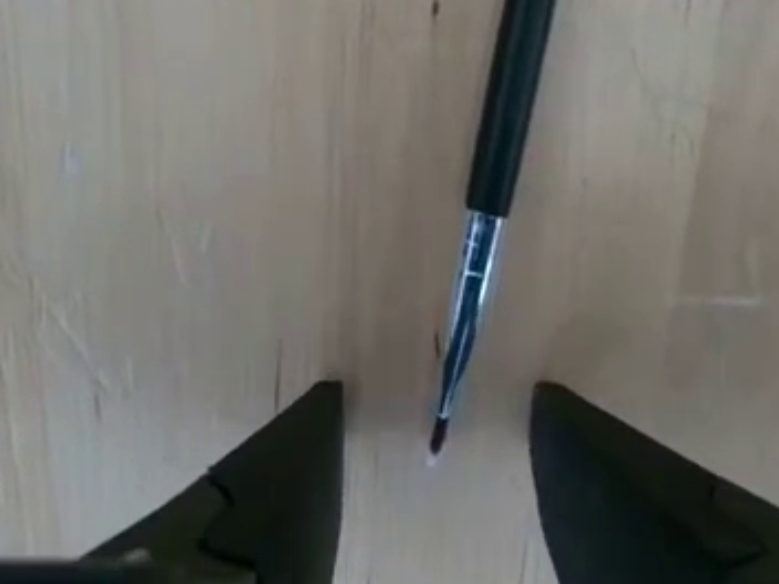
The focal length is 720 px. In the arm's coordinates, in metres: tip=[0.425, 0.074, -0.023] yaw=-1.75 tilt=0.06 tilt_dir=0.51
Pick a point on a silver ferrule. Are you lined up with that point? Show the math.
Silver ferrule: pixel (472, 295)
Spot straight below the gripper: (446, 416)
Error right in the image ≈ 0.002 m
Error up in the image ≈ 0.024 m
Image right, in the arm's axes = (cos(yaw), sin(yaw)) = (cos(-1.75), sin(-1.75)) = (-0.178, -0.984)
Image up, in the arm's axes = (-sin(yaw), cos(yaw)) = (0.984, -0.178)
Move = error right * image right + error up * image up = 0.002 * (-0.178, -0.984) + 0.024 * (0.984, -0.178) = (0.023, -0.006) m
Goal = tip + move = (0.425, 0.074) + (0.023, -0.006) = (0.448, 0.068) m
Distance to move = sqrt(0.023^2 + (-0.006)^2) = 0.024 m
Lined up (within 0.02 m)? 0.024 >= 0.02, so no
